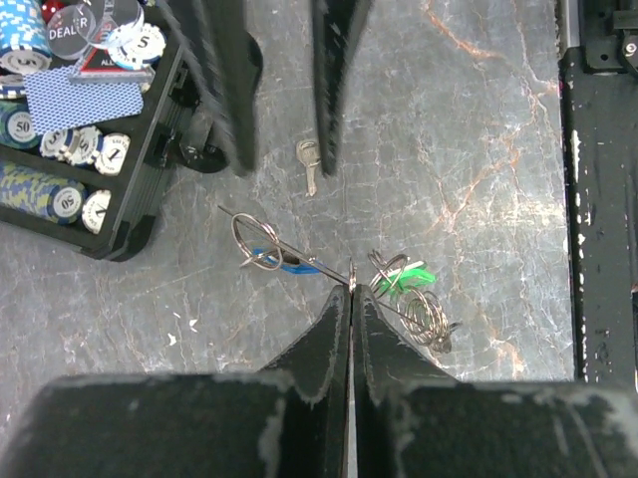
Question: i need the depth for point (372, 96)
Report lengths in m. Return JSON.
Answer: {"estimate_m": 0.398}

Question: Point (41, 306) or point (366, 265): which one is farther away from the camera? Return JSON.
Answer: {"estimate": "point (41, 306)"}

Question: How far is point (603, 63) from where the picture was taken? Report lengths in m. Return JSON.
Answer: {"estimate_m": 0.348}

